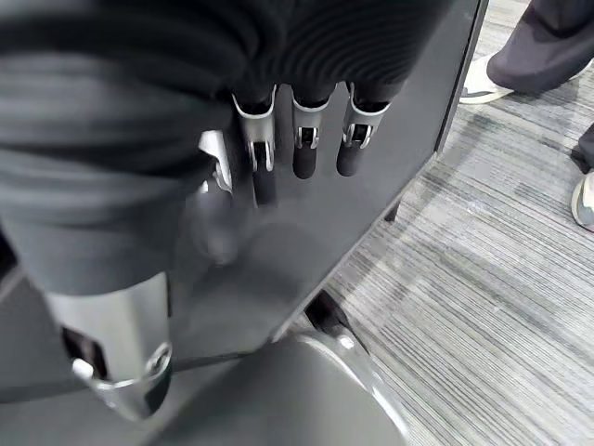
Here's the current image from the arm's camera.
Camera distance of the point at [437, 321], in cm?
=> Roughly 52.6 centimetres from the viewpoint.
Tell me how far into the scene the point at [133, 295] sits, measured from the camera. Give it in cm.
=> 6.2 centimetres, roughly.
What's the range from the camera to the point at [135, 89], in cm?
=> It's about 4.7 centimetres away.
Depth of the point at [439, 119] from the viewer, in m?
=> The depth is 0.373 metres.
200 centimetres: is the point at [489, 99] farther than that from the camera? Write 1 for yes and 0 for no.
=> 0
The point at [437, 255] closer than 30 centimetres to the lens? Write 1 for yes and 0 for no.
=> 0
